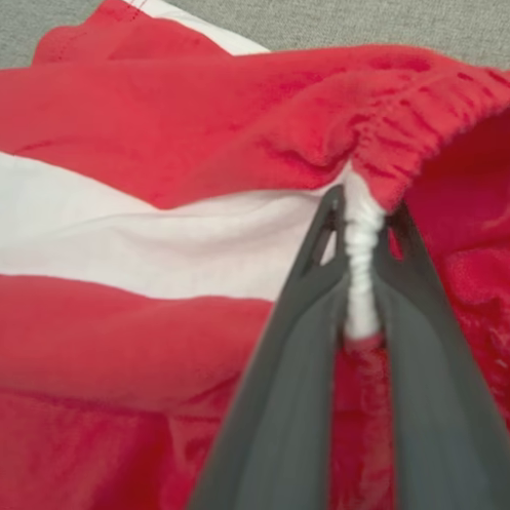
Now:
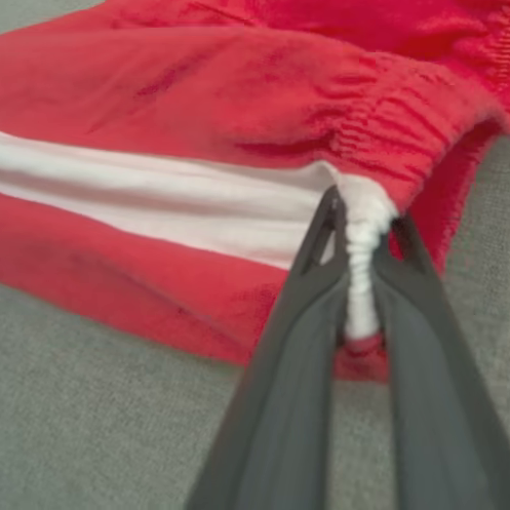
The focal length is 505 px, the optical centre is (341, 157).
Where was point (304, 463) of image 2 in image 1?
on the gripper
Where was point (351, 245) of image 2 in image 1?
on the gripper
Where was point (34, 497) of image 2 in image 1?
out of view
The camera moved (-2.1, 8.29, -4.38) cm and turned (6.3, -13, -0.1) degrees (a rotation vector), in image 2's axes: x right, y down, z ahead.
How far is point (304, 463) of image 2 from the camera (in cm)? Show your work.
Same point in image 1: it moves with the camera, so can't triangulate
Depth by eye ≈ 5.5 cm
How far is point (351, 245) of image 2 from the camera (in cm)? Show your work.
Same point in image 1: it moves with the camera, so can't triangulate
Depth by eye ≈ 8.2 cm
